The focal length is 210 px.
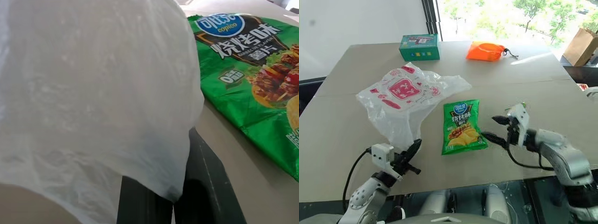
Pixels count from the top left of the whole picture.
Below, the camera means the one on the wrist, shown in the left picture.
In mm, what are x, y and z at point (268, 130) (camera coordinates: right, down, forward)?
(83, 13, 146)

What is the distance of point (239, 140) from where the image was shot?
0.152 metres

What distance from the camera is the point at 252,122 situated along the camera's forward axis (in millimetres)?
153

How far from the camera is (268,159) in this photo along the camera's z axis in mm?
144

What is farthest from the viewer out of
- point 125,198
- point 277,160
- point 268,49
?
point 268,49

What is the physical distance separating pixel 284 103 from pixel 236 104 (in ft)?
0.108

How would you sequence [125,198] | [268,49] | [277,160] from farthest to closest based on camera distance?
[268,49], [277,160], [125,198]

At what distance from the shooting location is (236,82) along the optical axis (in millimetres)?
177

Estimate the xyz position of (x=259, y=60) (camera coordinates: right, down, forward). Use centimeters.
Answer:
(10.0, -4.7, 18.8)

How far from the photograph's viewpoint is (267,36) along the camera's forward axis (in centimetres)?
20.9

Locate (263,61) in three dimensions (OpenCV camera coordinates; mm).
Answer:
(102, -46, 186)

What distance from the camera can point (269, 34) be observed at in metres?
0.210

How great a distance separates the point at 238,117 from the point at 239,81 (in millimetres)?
37

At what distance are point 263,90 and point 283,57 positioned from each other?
0.161 ft

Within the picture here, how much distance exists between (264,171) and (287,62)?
10.6 centimetres

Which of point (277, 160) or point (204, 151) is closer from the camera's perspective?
point (204, 151)

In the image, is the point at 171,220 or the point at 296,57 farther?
the point at 296,57

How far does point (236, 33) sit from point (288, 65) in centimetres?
6.4

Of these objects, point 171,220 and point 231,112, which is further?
point 231,112

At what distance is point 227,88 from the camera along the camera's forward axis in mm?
176

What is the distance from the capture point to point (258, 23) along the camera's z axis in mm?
223

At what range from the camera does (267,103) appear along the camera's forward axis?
0.516 feet
